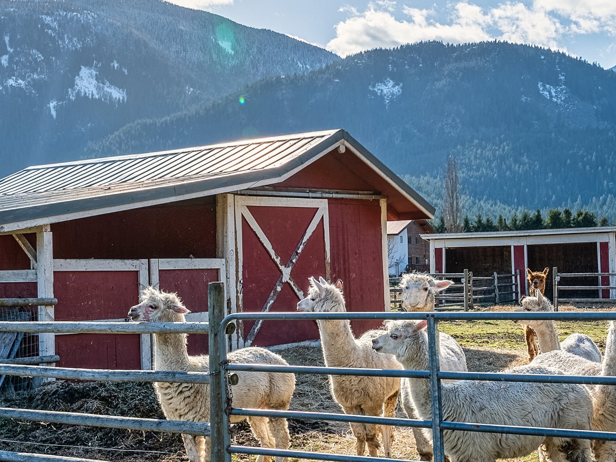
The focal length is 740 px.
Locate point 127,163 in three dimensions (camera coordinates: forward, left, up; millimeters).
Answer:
(17568, 4313, 1613)

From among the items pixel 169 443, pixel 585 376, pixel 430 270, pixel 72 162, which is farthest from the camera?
pixel 430 270

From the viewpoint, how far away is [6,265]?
1311 centimetres

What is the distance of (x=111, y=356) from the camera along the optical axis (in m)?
11.4

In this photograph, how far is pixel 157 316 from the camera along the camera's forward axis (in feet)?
22.4

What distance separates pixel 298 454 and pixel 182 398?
1731 millimetres

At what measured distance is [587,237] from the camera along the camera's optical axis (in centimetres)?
3422

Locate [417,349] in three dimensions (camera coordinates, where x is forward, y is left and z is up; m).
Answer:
(5.56, -0.82, -0.89)

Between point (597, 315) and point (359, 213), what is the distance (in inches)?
489

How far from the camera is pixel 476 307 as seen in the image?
31.7 metres

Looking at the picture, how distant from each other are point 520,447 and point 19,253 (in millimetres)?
10236

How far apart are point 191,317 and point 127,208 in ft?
7.87

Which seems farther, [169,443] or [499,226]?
[499,226]

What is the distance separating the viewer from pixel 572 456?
547cm

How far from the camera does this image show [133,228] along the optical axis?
13.4 meters

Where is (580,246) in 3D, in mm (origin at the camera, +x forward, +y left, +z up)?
(38516, -13869, -819)

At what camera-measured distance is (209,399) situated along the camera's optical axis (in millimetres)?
5559

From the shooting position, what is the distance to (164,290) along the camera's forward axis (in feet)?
40.4

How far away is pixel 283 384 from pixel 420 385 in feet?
6.13

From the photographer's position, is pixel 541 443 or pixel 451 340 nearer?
pixel 541 443

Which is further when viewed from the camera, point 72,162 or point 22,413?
point 72,162

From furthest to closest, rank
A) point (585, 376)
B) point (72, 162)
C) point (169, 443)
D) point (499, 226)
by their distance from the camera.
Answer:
point (499, 226) → point (72, 162) → point (169, 443) → point (585, 376)

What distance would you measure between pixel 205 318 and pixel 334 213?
4.58 m
